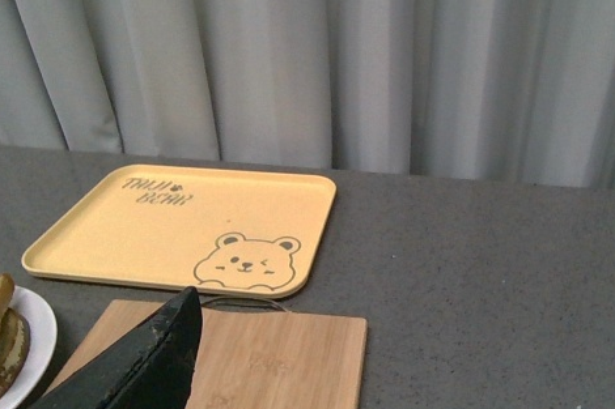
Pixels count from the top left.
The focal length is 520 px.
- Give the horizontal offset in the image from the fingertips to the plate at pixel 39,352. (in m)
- Left by 0.271m
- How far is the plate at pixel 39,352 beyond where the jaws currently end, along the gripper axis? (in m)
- 0.219m
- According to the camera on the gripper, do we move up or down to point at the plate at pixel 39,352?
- Down
